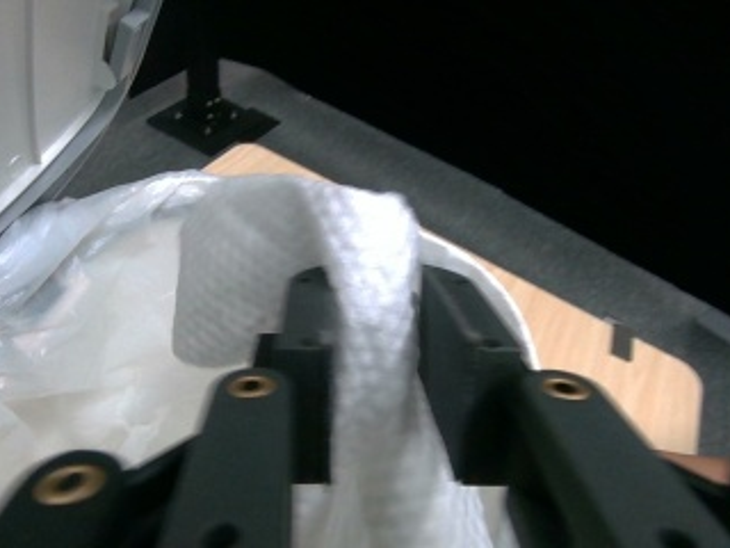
Does the white paper towel at (x=306, y=229) appear closer to the camera than point (x=345, y=389) in this picture? Return JSON. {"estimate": false}
Does point (x=5, y=428) appear closer to the camera than point (x=722, y=357) in this picture? Return JSON. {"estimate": true}
Does point (x=487, y=469) appear closer to the camera than point (x=160, y=62) in this picture? Return JSON. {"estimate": true}
From where this photo was taken, how far away is point (x=336, y=272) in millimeters? Return JSON. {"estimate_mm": 105}
What's the camera's distance to point (x=409, y=341) in millimeters? Return JSON. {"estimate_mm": 104}
How far from point (x=160, y=62) is the white paper towel at (x=306, y=229) in millimeters? Return JSON. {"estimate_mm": 1908}
